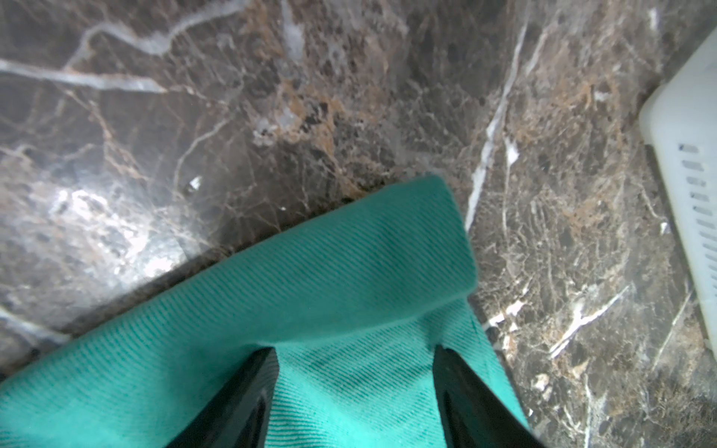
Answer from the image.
Q1. Please compare the surface at (634,153) and the surface at (94,29) and say which is nearer to the camera.
A1. the surface at (94,29)

Q2. How far away does the surface at (293,143) sit from the point where this was shot in cm? A rough figure will do. Say it as you would aloud.
A2. eight centimetres

Q3. Can you tell how far the surface at (406,187) is from the camera in cm? A rough figure will do. Say it as you would aloud.
A3. nine centimetres

Q4. Could you tell me how far apart the surface at (293,143) and the surface at (94,29) really are in cm? A rough figure will do. Say it as you would aloud.
A4. five centimetres

Q5. Along the viewing direction, how far away is the surface at (416,41) in cm? A rough figure will do. Say it as you would aloud.
A5. nine centimetres

Q6. For this image, determine the depth of the surface at (162,143). (Unit: cm) A rough figure will do. Say it as you would aloud.
A6. seven centimetres

